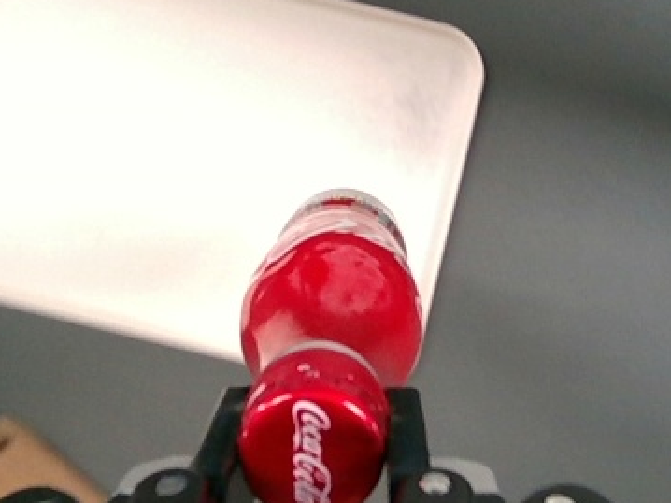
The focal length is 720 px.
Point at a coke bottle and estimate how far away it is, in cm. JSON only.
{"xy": [333, 311], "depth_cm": 16.4}
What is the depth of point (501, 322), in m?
0.534
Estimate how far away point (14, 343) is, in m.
0.527
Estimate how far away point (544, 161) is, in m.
0.535
